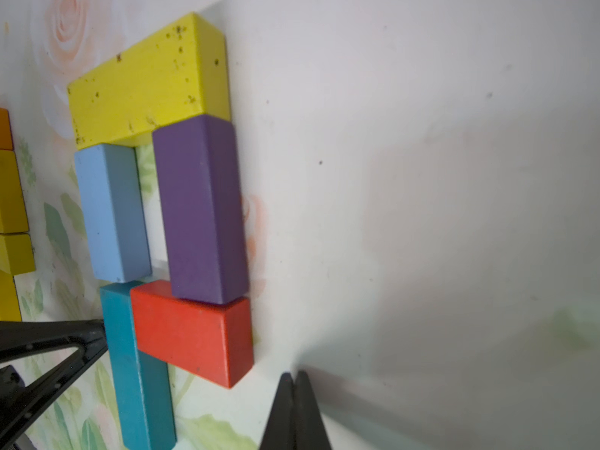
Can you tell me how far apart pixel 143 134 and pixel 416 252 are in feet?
0.366

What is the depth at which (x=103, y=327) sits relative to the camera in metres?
0.146

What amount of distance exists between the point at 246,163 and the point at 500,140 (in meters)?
0.076

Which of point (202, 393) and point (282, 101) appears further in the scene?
point (202, 393)

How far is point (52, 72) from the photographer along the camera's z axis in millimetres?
155

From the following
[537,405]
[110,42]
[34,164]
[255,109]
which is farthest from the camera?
[34,164]

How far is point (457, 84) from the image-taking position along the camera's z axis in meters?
0.065

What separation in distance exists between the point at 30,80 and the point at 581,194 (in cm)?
28.1

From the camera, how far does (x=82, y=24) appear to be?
134 millimetres

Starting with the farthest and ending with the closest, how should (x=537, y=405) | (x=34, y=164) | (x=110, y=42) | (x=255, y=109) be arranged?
(x=34, y=164)
(x=110, y=42)
(x=255, y=109)
(x=537, y=405)

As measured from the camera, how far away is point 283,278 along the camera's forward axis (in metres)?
0.095

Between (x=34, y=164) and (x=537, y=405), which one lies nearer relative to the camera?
(x=537, y=405)

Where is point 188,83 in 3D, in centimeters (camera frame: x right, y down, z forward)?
(-3.8, -4.4, 8.6)

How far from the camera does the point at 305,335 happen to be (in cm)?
9.4

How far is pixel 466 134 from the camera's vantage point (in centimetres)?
6.5

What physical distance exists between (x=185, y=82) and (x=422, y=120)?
0.248ft

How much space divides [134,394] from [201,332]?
0.074 metres

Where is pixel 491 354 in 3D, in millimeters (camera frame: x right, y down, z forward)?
(51, 32, 68)

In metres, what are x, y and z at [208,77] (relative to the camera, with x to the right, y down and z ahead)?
(-0.031, -0.047, 0.087)

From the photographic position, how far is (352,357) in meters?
0.087

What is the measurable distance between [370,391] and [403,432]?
15mm

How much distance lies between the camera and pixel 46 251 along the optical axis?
0.198 m
